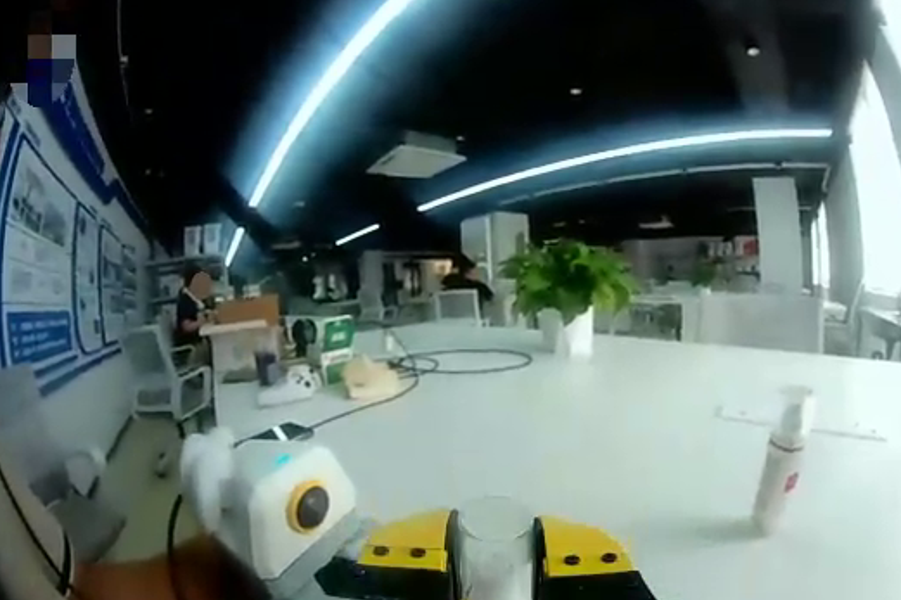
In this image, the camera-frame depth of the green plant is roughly 87.7 centimeters.
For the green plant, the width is 20.3 centimeters.
